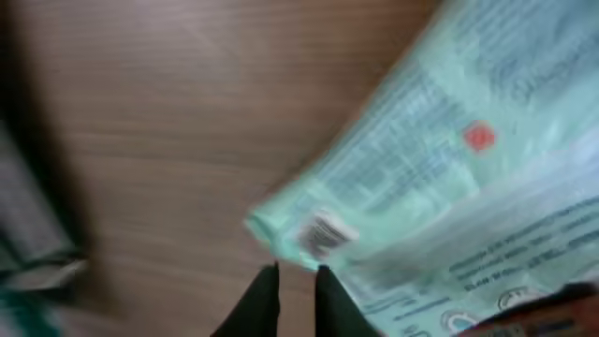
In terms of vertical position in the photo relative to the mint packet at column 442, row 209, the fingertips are further down.
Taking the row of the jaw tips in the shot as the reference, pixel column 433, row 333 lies below it.
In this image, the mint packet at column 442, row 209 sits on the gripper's right.
